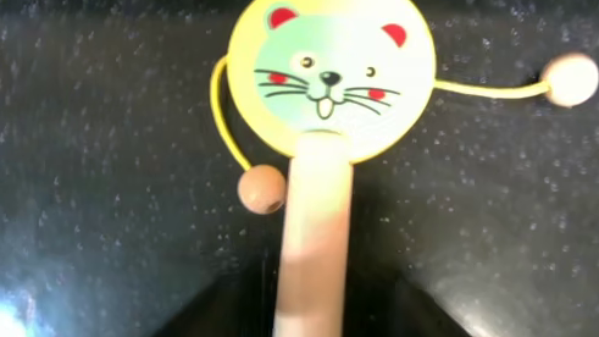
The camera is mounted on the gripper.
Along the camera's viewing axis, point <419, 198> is 0.102 m out.
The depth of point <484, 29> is 0.103 m.
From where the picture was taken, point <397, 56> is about 0.089 m away.
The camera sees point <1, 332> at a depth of 0.104 m.
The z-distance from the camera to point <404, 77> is 0.091 m.
